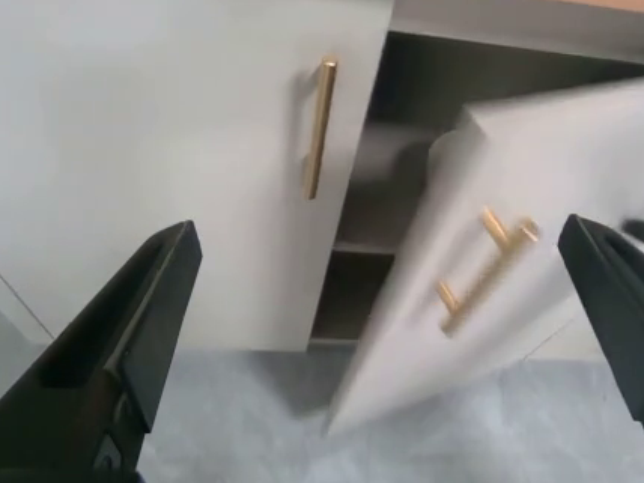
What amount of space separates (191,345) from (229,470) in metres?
0.229

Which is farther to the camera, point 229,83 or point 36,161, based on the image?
point 36,161

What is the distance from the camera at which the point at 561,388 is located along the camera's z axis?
99.1 centimetres

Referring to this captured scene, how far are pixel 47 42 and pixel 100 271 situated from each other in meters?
0.309

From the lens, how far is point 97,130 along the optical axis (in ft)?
1.377

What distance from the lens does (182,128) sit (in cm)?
42.2

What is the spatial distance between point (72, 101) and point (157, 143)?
0.070 m

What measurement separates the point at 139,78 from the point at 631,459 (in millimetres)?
1094

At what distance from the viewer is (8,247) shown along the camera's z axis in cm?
54.7

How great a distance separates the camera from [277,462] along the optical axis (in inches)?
33.32

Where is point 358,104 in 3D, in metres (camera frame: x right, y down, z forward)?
(0.031, -0.112, 0.409)

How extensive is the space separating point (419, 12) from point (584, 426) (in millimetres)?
939

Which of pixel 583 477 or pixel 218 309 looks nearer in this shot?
pixel 218 309

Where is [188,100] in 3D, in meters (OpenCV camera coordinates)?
(-0.105, -0.111, 0.398)

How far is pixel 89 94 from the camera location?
389mm

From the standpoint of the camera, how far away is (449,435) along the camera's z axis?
35.89 inches

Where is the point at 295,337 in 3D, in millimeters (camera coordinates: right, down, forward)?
(-42, 157, 804)

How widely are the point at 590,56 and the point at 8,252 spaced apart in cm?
60.0

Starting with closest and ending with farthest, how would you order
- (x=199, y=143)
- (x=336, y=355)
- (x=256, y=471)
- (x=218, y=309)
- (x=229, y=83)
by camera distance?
1. (x=229, y=83)
2. (x=199, y=143)
3. (x=218, y=309)
4. (x=256, y=471)
5. (x=336, y=355)

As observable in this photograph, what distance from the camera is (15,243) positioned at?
21.36 inches

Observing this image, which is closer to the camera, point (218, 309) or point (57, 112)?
point (57, 112)

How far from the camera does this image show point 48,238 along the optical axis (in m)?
0.538

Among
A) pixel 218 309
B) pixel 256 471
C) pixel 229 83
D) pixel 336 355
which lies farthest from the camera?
pixel 336 355
